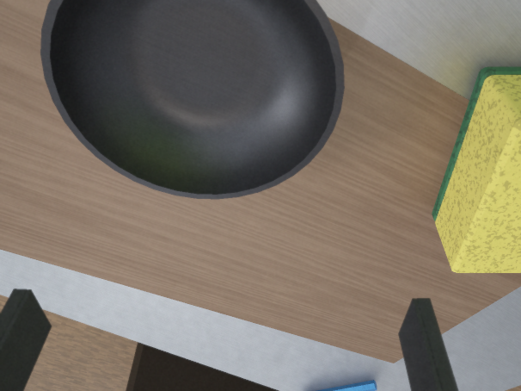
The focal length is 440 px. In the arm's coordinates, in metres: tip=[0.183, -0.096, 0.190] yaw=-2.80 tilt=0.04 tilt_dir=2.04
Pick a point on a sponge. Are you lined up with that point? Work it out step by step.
Sponge: at (499, 176)
Where the gripper would land: (247, 83)
Gap right in the image ≈ 0.101 m
Gap up in the image ≈ -0.017 m
Image right, in the arm's axes = (cos(yaw), sin(yaw)) = (cos(-2.80), sin(-2.80)) = (-0.942, -0.335)
Image up, in the arm's axes = (-sin(yaw), cos(yaw)) = (0.335, -0.942)
Move = gap right × image right + gap up × image up = 0.101 × (-0.942, -0.335) + (-0.017) × (0.335, -0.942) = (-0.101, -0.018) m
New position = tip + move = (0.183, -0.096) + (-0.101, -0.018) = (0.082, -0.114) m
Distance to move = √((-0.101)² + (-0.018)²) = 0.103 m
Lined up (within 0.02 m)? 0.103 ≥ 0.02, so no
